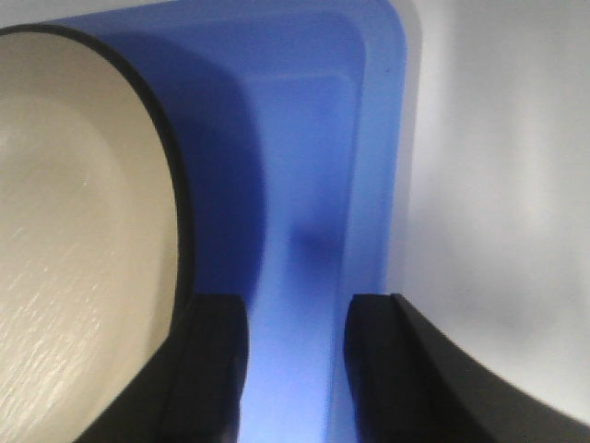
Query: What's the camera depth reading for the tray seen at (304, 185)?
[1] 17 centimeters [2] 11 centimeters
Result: 1
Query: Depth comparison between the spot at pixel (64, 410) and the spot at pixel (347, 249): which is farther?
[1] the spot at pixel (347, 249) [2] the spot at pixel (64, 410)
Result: 2
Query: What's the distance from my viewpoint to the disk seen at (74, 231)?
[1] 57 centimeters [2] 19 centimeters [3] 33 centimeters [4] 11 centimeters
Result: 2
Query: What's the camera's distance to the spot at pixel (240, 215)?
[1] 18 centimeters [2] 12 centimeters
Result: 1
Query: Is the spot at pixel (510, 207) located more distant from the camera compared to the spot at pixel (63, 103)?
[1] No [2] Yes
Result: 1
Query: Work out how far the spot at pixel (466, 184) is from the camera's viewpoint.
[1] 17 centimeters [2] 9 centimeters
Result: 1
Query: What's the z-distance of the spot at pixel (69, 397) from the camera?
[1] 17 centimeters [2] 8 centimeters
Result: 1
